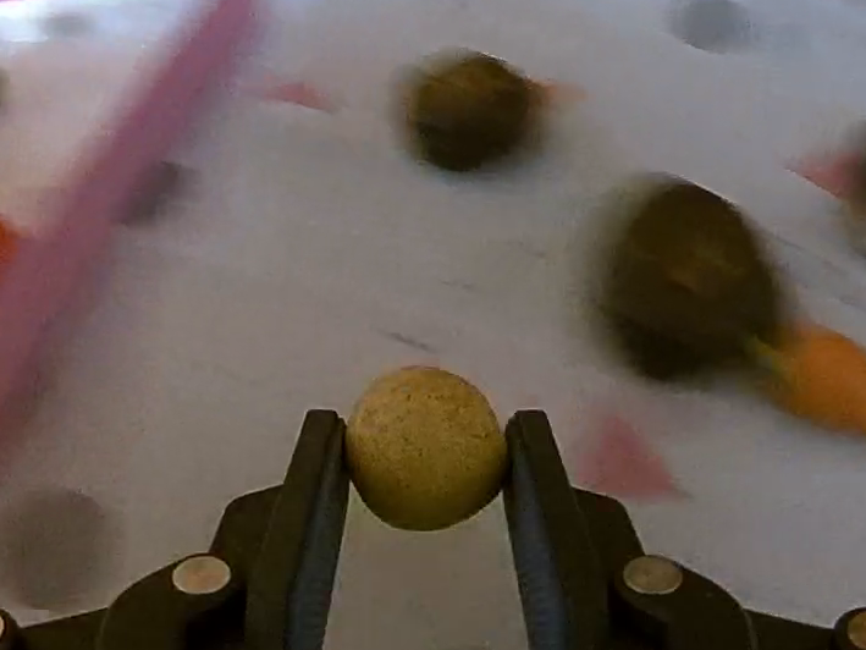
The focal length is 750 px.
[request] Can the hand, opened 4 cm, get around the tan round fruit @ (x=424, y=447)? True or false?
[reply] true
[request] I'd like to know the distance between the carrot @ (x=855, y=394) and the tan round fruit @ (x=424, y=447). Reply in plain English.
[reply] About 10 cm apart.
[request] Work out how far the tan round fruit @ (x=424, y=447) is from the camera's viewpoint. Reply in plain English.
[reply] Looks like 11 cm.
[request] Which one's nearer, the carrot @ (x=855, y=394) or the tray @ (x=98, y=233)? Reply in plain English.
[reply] Going with the carrot.
